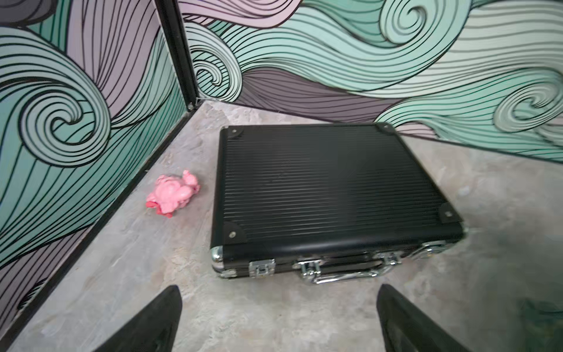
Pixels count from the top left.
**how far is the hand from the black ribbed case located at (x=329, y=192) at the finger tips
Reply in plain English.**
The Euclidean distance from the gripper fingertips to the black ribbed case is 16.8 centimetres.

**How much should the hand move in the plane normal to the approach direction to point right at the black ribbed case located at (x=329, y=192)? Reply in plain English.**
The alignment correction needed for the black ribbed case located at (x=329, y=192) in gripper coordinates is 6.4 centimetres to the right and 3.7 centimetres down.

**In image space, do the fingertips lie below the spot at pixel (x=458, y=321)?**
No.

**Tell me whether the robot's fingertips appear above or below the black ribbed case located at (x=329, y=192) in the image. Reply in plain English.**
In the image, the robot's fingertips are below the black ribbed case located at (x=329, y=192).

